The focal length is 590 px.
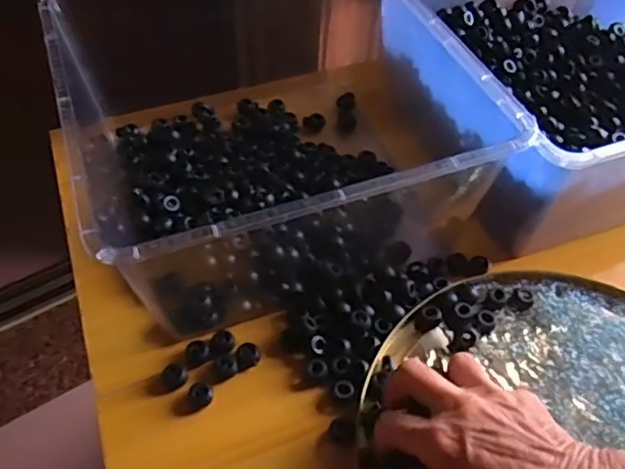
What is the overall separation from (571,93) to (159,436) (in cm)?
50.0

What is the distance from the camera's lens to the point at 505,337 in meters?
0.453

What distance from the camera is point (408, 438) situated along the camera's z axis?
33.5cm

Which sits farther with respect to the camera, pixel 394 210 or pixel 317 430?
pixel 394 210

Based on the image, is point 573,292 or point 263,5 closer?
point 573,292

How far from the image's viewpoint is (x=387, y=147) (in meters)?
0.575

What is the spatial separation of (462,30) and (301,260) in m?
0.299

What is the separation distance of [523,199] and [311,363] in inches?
8.08

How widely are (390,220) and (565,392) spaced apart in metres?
0.193

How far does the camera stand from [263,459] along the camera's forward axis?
40.2 centimetres

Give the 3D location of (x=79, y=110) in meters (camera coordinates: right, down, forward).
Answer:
(-0.203, -0.108, 0.509)

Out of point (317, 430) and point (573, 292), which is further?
point (573, 292)

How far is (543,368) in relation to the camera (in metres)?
0.437

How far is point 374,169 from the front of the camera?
554 mm

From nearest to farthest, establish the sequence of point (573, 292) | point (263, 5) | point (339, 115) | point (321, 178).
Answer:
point (573, 292) → point (321, 178) → point (339, 115) → point (263, 5)

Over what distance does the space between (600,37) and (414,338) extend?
0.390 m

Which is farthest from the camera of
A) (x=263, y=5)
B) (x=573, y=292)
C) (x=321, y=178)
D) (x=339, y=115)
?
(x=263, y=5)

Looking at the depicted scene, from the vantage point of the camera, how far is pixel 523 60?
0.596m

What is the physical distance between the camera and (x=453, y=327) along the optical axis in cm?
45.3

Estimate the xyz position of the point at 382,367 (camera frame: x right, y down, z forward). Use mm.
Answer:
(52, 99, 436)

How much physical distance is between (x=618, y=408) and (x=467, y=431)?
0.544 ft

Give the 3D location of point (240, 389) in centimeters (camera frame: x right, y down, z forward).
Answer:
(-5.2, 11.2, 42.6)

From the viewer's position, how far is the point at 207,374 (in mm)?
427
